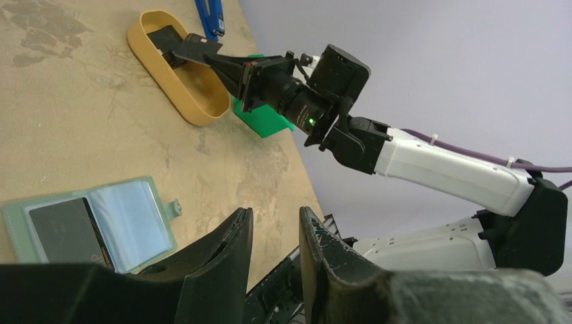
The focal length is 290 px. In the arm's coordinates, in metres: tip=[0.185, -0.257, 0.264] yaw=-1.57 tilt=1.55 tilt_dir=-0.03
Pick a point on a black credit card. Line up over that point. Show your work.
Black credit card: pixel (64, 223)
Going straight down, the gripper lands at: (53, 298)
Offset right in the picture ~ -0.026 m, after correcting for the viewing angle (in raw pixels, the point is right of the landing spot)
Offset up in the picture ~ 0.059 m
Picture right, in the arm's axes = (cos(yaw), sin(yaw)) = (cos(-1.57), sin(-1.57)) = (0.001, -1.000)
Picture up, in the arm's axes = (-sin(yaw), cos(yaw)) = (1.000, 0.001)
Move = offset right * picture right + offset up * picture up = -0.026 * (0.001, -1.000) + 0.059 * (1.000, 0.001) = (0.059, 0.026) m
New position = tip + move = (0.185, -0.257) + (0.059, 0.026) = (0.244, -0.231) m
Length of the move = sqrt(0.059**2 + 0.026**2) = 0.064 m
Lined up to begin with (within 0.02 m)? 0.064 >= 0.02, so no
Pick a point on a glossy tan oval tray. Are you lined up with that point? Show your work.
Glossy tan oval tray: pixel (173, 79)
Going straight down, the gripper lands at: (53, 298)
Offset right in the picture ~ -0.001 m
Offset up in the picture ~ 0.302 m
Picture right, in the arm's axes = (cos(yaw), sin(yaw)) = (cos(-1.57), sin(-1.57)) = (0.001, -1.000)
Picture up, in the arm's axes = (-sin(yaw), cos(yaw)) = (1.000, 0.001)
Move = offset right * picture right + offset up * picture up = -0.001 * (0.001, -1.000) + 0.302 * (1.000, 0.001) = (0.302, 0.001) m
New position = tip + move = (0.185, -0.257) + (0.302, 0.001) = (0.487, -0.256) m
Length of the move = sqrt(0.302**2 + 0.001**2) = 0.302 m
Lined up (within 0.02 m)? 0.302 >= 0.02, so no
